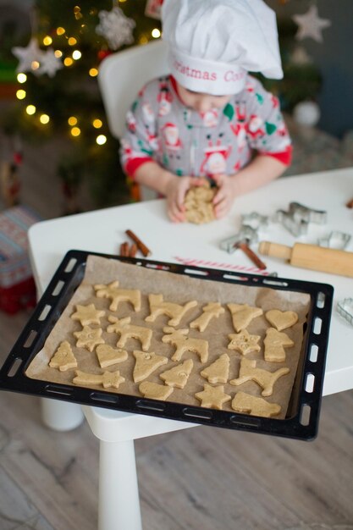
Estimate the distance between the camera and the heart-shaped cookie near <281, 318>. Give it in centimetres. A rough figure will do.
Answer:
165 cm
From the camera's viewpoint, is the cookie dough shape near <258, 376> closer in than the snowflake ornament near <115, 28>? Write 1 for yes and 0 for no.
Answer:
1
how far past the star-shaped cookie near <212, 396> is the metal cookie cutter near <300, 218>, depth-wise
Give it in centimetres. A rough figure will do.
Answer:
34 cm
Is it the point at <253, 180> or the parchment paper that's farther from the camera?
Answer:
the point at <253, 180>
